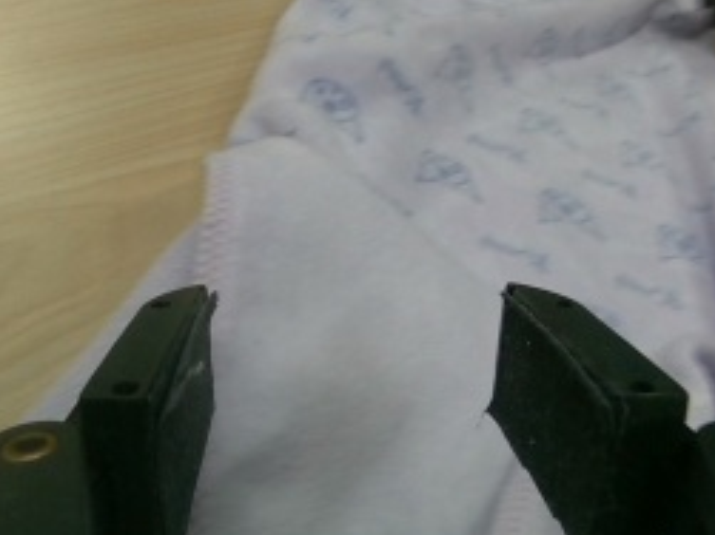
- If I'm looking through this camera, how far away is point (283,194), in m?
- Approx. 0.193 metres.
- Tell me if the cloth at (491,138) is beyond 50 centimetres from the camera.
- No.
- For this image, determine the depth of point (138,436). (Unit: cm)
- Approx. 6.8 centimetres.
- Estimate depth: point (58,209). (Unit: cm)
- Approx. 18.0 centimetres.
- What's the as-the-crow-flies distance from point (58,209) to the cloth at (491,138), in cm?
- Approx. 18.2 centimetres.
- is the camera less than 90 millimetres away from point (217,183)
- No.
